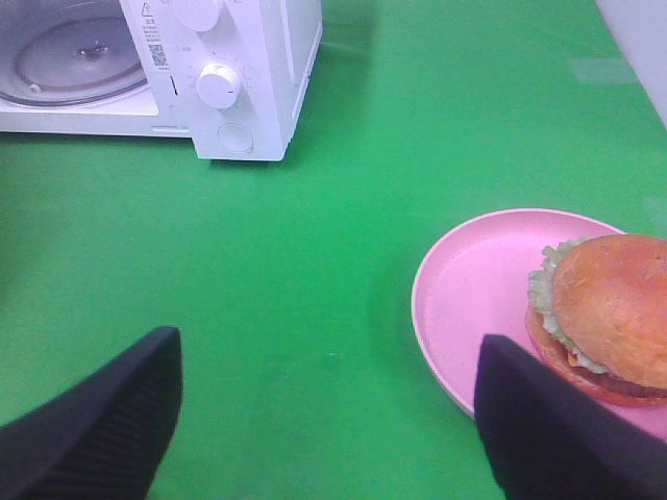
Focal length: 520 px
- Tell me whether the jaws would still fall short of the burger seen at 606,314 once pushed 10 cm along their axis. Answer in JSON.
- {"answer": true}
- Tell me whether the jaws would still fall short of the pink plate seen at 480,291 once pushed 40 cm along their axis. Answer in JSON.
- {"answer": false}
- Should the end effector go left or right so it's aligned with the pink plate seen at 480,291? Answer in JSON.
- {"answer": "right"}
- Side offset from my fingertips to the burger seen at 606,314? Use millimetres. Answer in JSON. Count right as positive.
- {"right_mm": 164}
